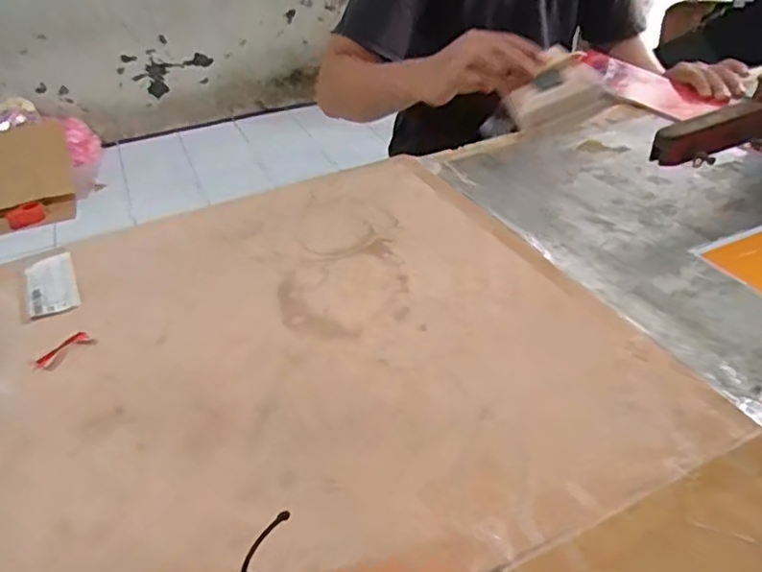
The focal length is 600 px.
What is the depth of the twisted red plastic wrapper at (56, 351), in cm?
46.0
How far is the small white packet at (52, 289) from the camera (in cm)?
53.5
